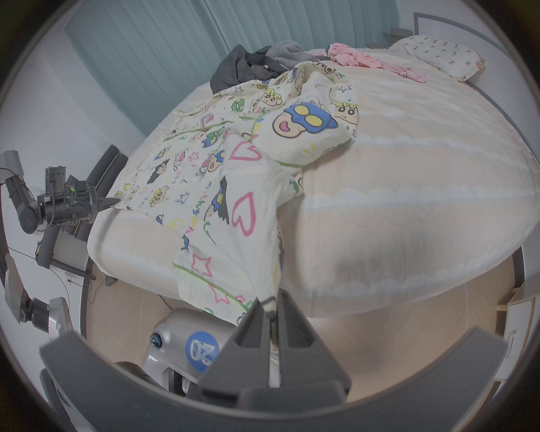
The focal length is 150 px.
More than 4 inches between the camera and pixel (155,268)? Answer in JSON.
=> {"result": true}
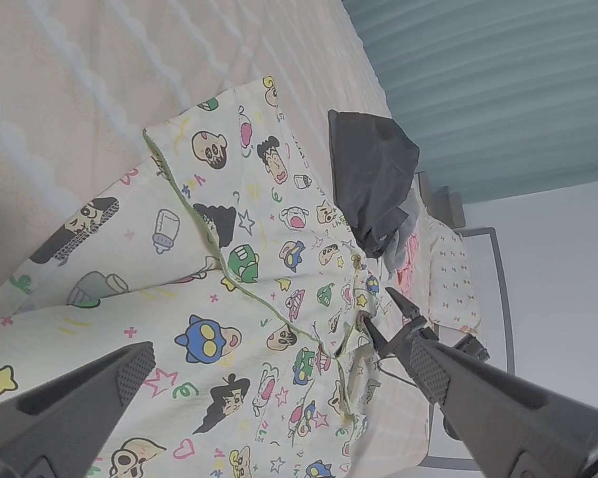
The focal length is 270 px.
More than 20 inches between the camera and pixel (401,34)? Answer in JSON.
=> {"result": true}
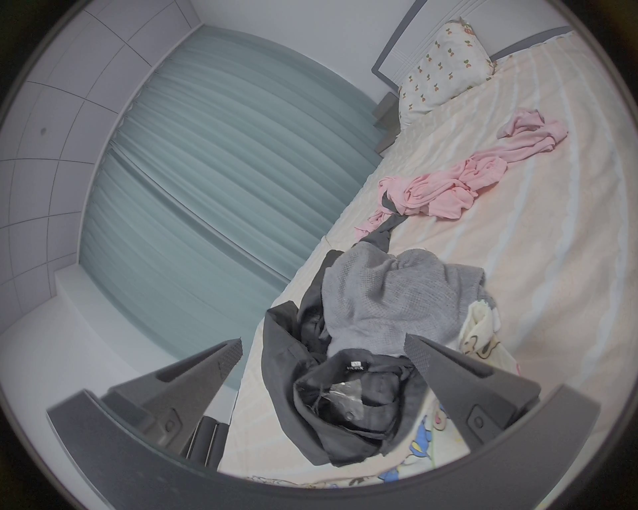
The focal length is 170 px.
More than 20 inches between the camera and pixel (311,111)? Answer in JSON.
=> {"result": true}
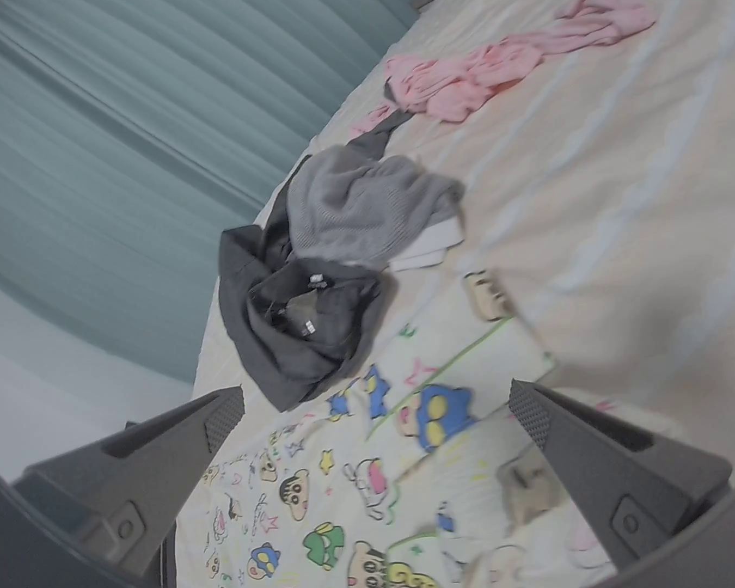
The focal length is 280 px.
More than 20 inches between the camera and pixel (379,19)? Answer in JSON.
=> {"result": true}
